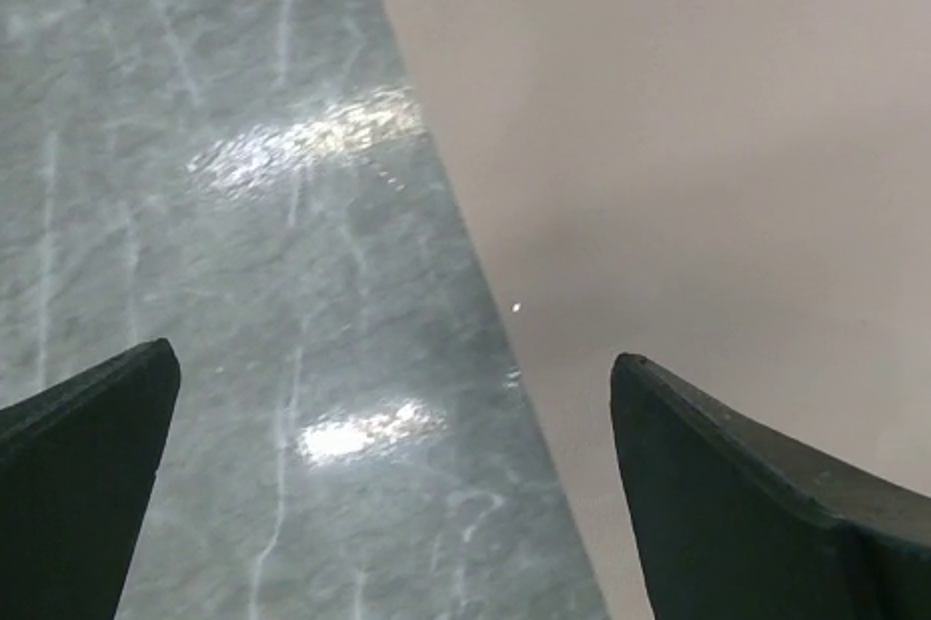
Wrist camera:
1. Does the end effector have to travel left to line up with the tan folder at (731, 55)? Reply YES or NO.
NO.
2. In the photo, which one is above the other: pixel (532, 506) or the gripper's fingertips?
The gripper's fingertips.
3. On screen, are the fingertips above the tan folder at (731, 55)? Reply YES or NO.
NO.
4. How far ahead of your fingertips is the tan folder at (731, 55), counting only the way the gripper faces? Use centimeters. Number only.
17.4
